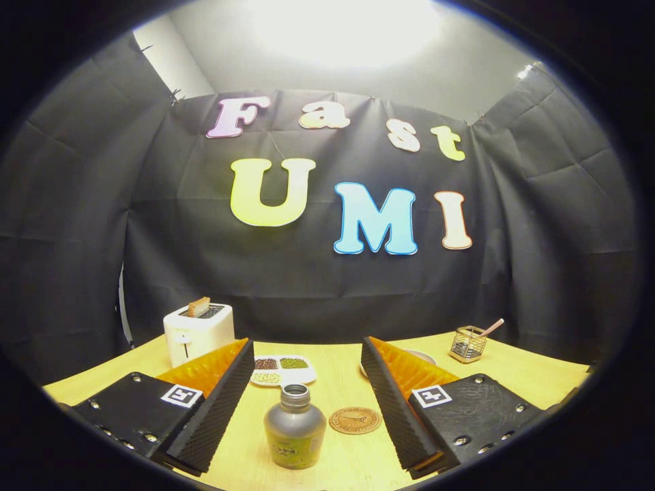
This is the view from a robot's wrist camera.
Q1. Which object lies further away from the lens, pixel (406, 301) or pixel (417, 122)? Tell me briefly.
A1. That's pixel (417, 122).

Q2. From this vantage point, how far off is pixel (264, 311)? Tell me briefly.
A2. Estimated at 669mm.

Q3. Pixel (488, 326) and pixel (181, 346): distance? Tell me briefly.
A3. roughly 1203mm

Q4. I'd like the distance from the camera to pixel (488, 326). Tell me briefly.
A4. Roughly 811mm.

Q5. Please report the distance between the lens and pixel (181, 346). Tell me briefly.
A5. It's 326mm away.

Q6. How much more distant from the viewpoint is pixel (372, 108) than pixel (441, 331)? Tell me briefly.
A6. My estimate is 148mm.

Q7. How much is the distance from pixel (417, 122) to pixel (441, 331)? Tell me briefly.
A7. My estimate is 1153mm.

